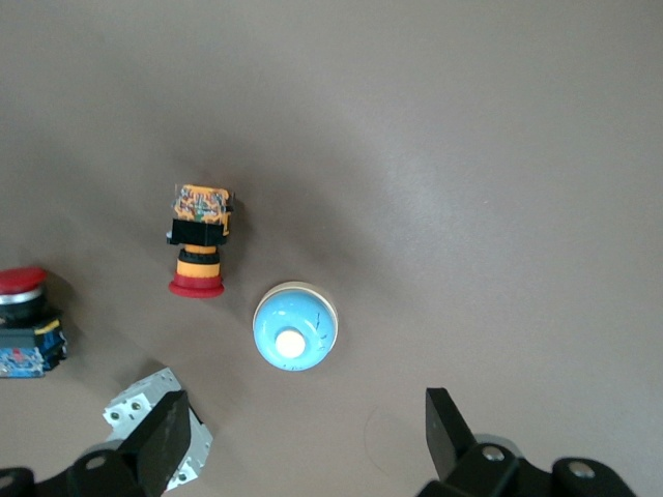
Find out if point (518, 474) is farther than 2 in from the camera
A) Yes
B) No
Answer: A) Yes
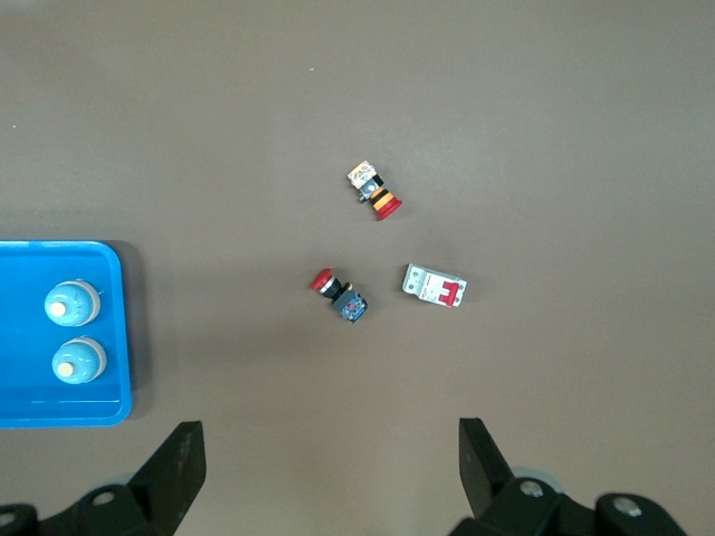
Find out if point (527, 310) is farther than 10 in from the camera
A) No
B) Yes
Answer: B) Yes
